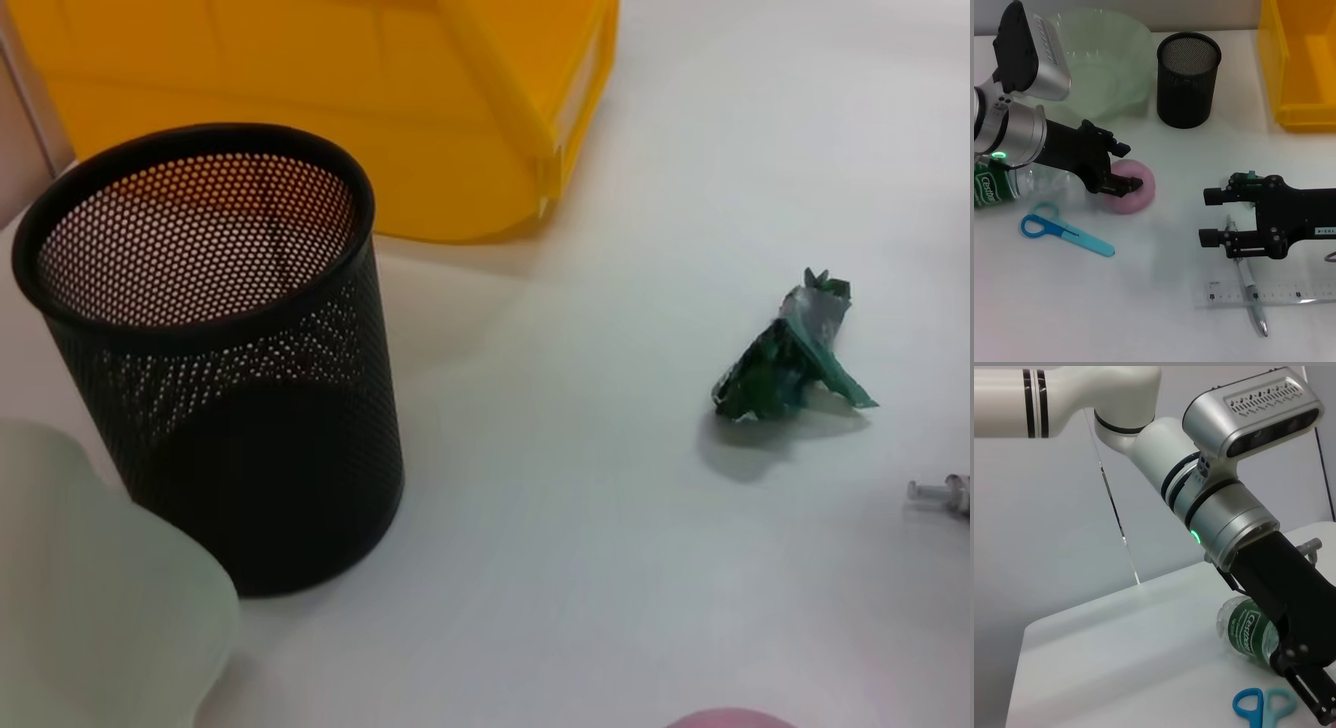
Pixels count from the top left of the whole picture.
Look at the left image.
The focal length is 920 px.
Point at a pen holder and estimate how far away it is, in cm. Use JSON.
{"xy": [229, 349], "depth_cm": 19.5}
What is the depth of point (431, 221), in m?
0.362
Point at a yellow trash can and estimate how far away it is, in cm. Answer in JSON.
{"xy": [379, 108], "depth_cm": 32.6}
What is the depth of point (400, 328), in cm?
34.0
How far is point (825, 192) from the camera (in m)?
0.392
